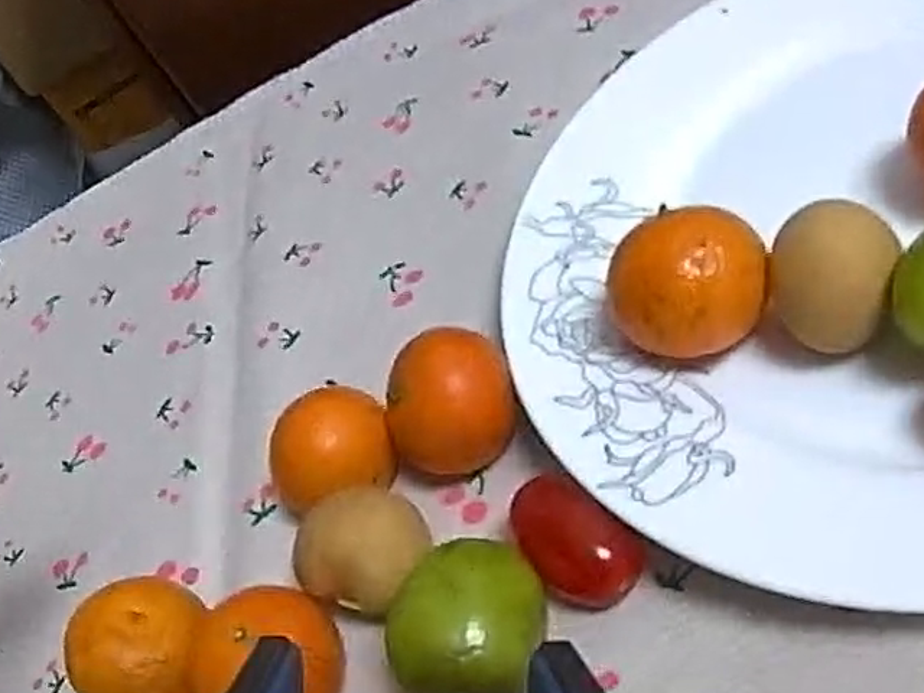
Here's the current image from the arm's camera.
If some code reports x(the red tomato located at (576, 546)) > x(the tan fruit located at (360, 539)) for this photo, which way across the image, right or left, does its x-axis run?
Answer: right
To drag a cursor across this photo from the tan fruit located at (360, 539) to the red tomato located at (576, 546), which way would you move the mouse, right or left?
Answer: right
